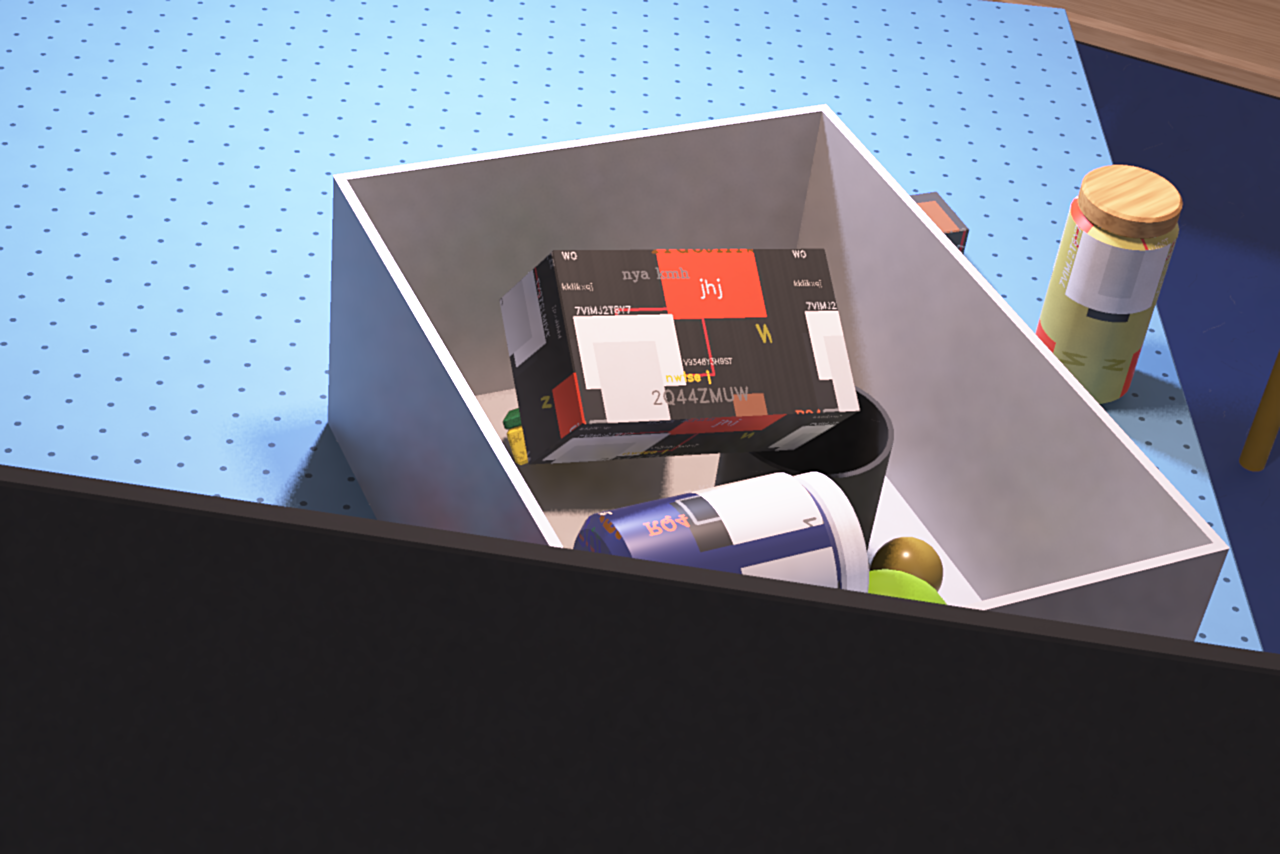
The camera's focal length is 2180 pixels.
(1) depth of the jar at <1109, 276>
Use centimeters.
Solution: Roughly 129cm from the viewpoint.
(2) Find the distance between the box at <675, 353> and the camera. Use centimeters.
Solution: Around 105cm.
(3) If you measured from the camera, would the spot at pixel <741, 202> or the spot at pixel <719, 634> be closer?
Solution: The spot at pixel <719, 634> is nearer the lens.
(4) If I'm looking through this camera, how far away is the spot at pixel <1219, 145> in centimeters?
Solution: That's 288cm.
(5) how far between the jar at <1109, 276> and the spot at pixel <1134, 191>
Use centimeters.
Solution: ~5cm
